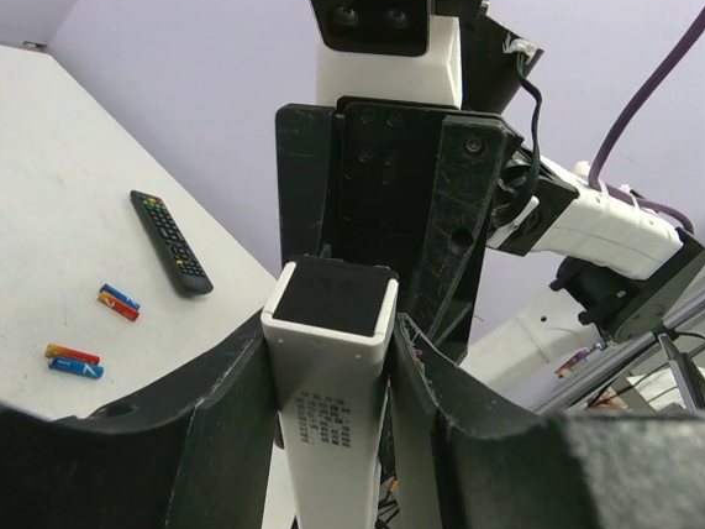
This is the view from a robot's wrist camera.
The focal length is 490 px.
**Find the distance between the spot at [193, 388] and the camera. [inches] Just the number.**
3.3

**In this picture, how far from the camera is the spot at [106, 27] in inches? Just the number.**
30.8

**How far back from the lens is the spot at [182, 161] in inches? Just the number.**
32.2

